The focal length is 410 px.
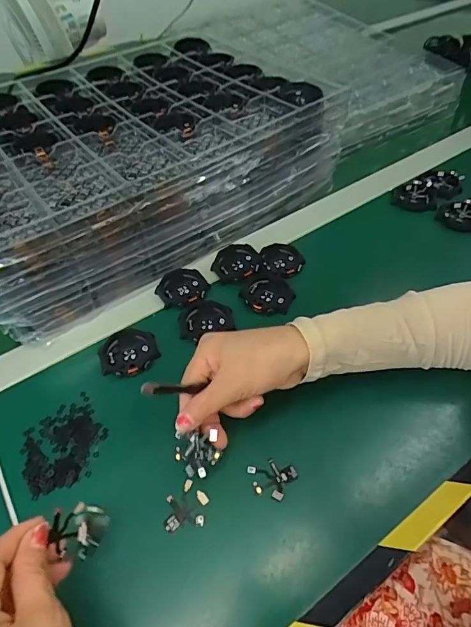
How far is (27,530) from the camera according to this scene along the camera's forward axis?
23.8cm

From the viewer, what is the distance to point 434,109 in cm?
65.3

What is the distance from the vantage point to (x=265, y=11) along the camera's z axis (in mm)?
721

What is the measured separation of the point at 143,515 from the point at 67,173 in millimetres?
326

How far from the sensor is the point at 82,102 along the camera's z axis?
50.1cm

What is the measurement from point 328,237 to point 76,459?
38.9 centimetres

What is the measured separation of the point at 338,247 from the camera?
547mm

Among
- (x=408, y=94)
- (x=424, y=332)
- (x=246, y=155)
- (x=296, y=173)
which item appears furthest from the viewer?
(x=408, y=94)

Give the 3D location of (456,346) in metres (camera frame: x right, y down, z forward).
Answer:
(0.182, 0.027, 0.335)

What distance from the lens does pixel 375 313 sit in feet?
1.037

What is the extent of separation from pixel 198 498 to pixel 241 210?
309mm

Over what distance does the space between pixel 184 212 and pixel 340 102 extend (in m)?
0.214

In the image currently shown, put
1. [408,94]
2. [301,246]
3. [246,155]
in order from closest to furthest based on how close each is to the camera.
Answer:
[246,155], [301,246], [408,94]

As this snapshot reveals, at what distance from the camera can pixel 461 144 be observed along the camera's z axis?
615mm

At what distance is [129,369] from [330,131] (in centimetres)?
34.5

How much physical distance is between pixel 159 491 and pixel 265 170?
339mm

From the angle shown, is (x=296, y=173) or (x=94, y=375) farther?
(x=296, y=173)

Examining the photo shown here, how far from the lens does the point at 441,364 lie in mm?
354

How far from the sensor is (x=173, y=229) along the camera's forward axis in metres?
0.423

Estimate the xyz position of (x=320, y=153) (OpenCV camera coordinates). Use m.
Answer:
(0.102, -0.194, 0.491)

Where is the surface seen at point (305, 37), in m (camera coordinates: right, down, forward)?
(0.118, -0.466, 0.687)

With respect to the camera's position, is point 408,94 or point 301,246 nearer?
point 301,246

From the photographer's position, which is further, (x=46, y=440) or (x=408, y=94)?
(x=408, y=94)
